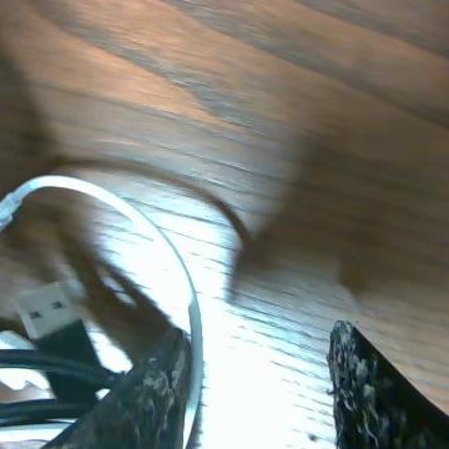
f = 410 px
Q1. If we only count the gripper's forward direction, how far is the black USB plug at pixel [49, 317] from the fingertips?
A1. 3.0 cm

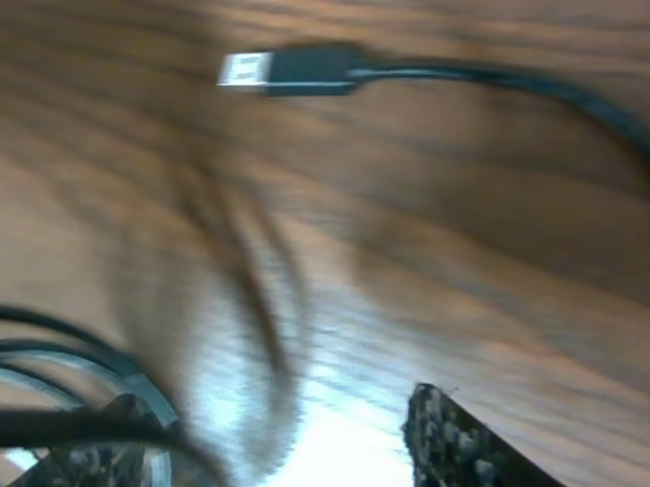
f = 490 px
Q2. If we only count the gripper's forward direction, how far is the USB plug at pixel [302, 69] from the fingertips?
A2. 9.2 cm

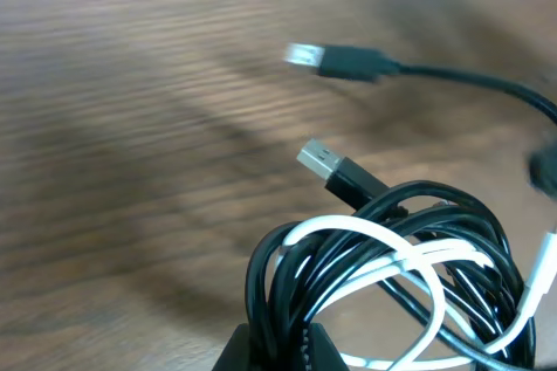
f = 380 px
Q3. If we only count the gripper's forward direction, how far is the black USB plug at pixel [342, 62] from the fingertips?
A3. 24.1 cm

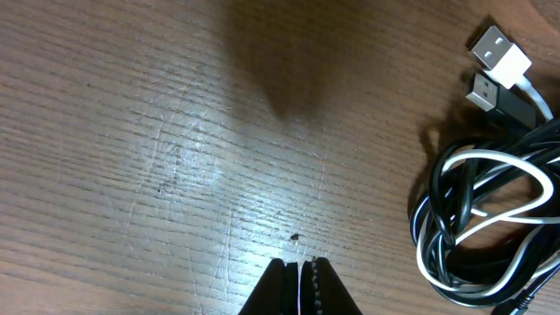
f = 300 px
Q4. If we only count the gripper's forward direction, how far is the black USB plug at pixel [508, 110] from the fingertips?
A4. 5.2 cm

